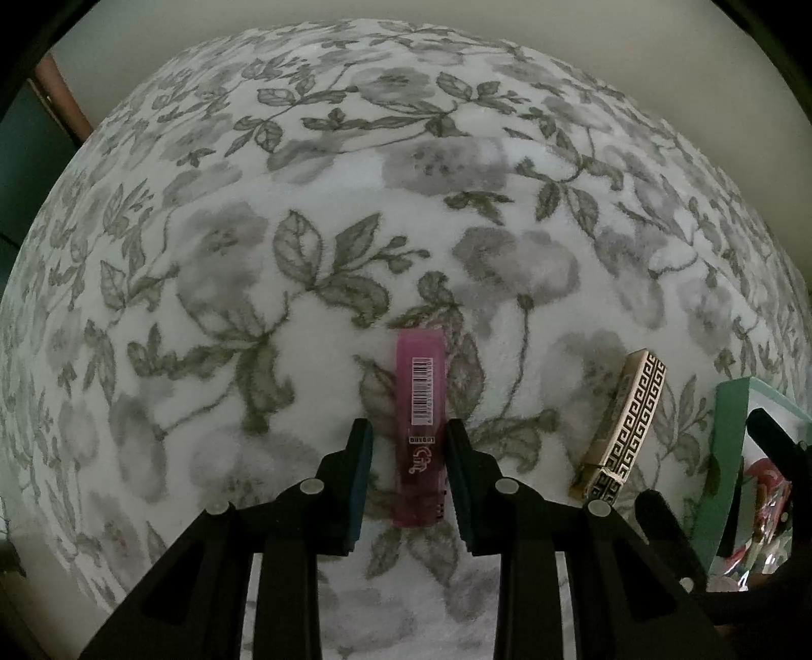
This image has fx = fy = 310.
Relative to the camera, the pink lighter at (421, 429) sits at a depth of 115 mm.
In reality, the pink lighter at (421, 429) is 17 mm wide.
